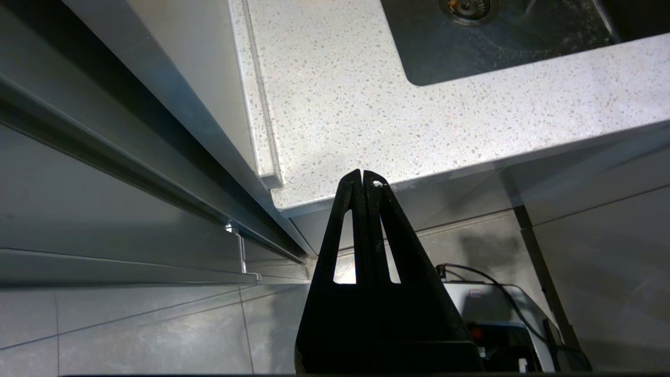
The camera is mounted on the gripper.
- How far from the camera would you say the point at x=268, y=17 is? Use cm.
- about 39.5 centimeters
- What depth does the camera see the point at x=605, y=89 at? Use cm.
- about 37.0 centimeters
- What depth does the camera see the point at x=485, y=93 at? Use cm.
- about 36.9 centimeters
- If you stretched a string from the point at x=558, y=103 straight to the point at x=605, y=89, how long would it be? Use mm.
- about 57 millimeters
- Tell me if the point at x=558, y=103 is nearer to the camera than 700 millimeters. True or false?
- true
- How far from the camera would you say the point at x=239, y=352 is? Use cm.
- about 111.0 centimeters
